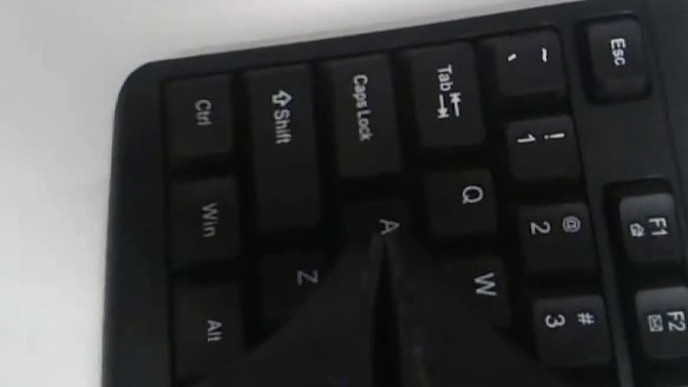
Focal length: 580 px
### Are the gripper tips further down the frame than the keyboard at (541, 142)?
Yes.

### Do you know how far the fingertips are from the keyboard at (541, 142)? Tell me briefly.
4.8 cm in a straight line.

